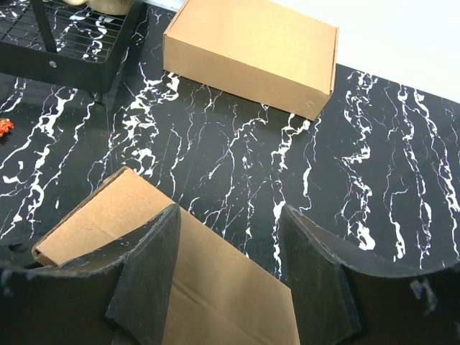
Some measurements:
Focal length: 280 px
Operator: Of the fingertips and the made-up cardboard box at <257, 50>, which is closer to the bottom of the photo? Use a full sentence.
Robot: The fingertips are closer to the bottom edge than the made-up cardboard box at <257, 50>.
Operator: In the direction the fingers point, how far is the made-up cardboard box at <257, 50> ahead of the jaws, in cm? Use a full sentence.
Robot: Along the tool axis, the made-up cardboard box at <257, 50> sits beyond the tool tip by 33.5 centimetres.
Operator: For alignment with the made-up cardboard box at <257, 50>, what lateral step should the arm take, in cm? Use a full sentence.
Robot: I need to move sideways to line up with the made-up cardboard box at <257, 50>, and the move is 4.0 centimetres to the right.
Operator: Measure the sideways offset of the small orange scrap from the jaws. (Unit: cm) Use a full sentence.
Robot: The side-to-side move that centers the gripper on the small orange scrap is 27.6 centimetres to the left.
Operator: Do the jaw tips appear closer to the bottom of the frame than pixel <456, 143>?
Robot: Yes.
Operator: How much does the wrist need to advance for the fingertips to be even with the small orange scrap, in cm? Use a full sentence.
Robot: The approach depth from the fingertips to the small orange scrap is about 18.9 centimetres.
